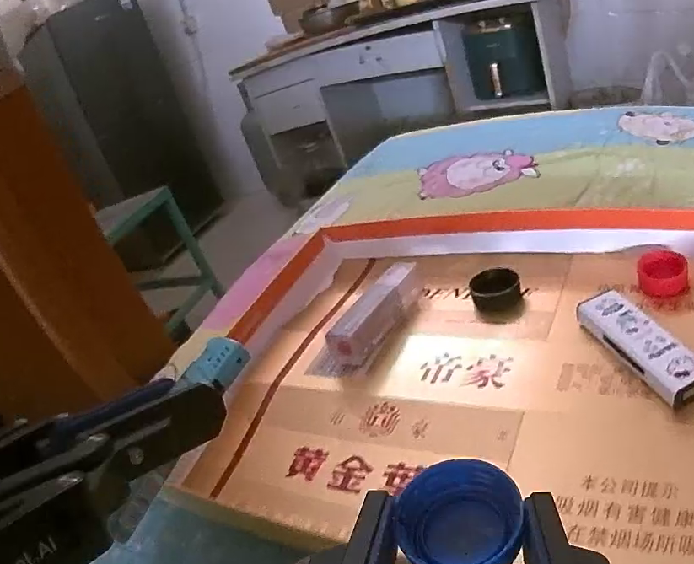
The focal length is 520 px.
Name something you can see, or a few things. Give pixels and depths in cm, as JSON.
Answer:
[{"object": "blue bottle cap", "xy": [460, 519], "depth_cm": 11.3}]

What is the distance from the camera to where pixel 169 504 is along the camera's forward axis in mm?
264

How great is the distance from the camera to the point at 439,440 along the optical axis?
0.227 meters

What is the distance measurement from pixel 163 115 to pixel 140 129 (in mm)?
183

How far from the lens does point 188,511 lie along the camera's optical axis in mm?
255

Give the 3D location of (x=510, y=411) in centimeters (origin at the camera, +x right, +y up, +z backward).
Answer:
(7.4, -5.8, -22.3)

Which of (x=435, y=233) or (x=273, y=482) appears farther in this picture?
(x=435, y=233)

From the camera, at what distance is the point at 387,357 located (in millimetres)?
288

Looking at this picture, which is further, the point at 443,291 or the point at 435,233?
the point at 435,233

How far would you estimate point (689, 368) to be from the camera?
187mm

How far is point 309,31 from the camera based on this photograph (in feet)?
6.063

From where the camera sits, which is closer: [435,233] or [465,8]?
[435,233]

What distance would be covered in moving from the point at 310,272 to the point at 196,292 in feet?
4.809

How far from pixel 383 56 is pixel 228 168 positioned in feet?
5.067

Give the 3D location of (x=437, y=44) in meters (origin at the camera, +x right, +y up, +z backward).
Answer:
(0.252, 0.786, -1.568)

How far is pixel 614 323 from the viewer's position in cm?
22.6

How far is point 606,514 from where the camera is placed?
0.164 metres

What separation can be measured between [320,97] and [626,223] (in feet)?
5.806
